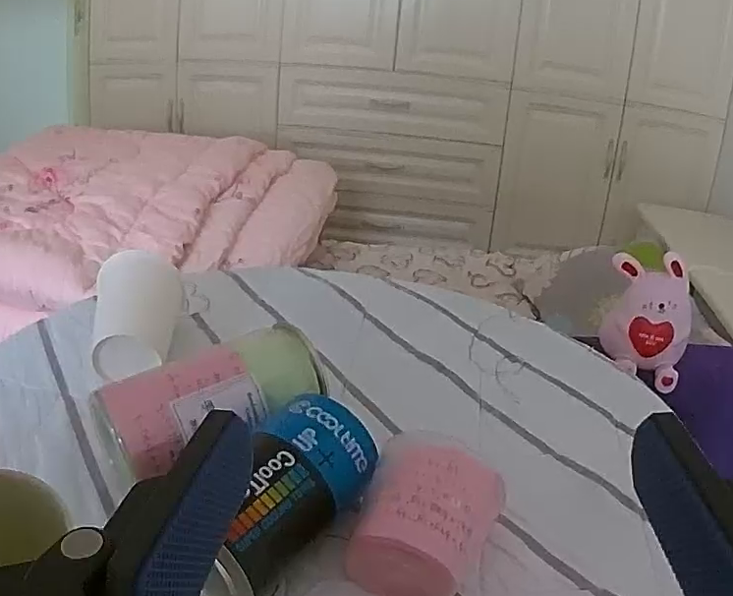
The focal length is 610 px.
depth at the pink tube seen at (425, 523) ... 25.3 cm.
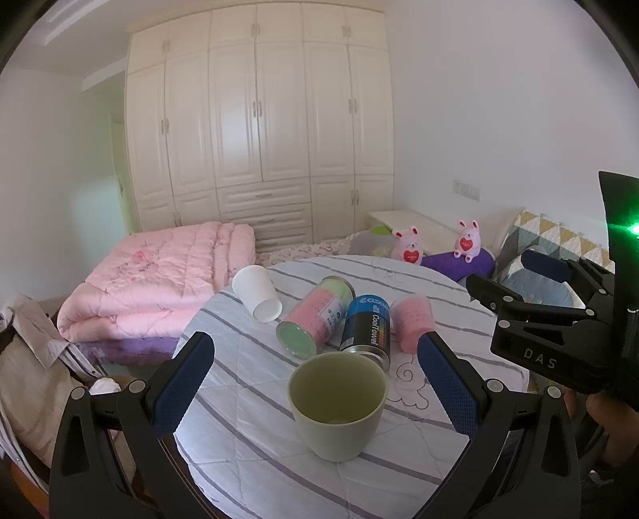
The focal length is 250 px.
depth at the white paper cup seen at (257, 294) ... 38.3 cm.
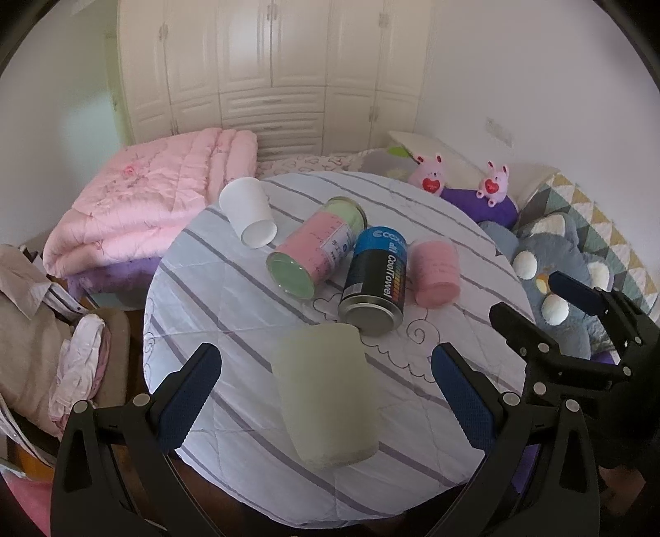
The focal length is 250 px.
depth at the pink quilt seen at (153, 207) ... 68.8 cm.
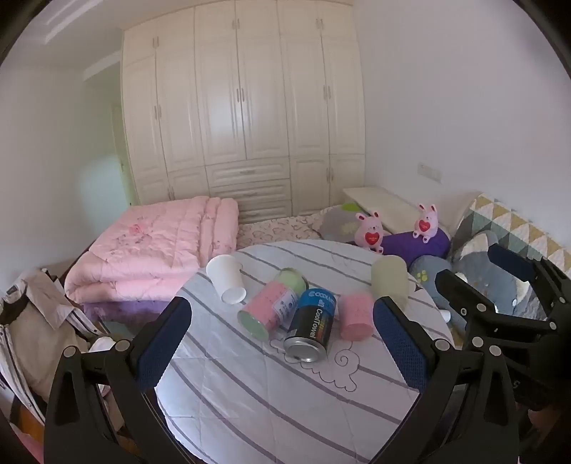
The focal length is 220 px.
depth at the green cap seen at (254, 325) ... 32.6 cm.
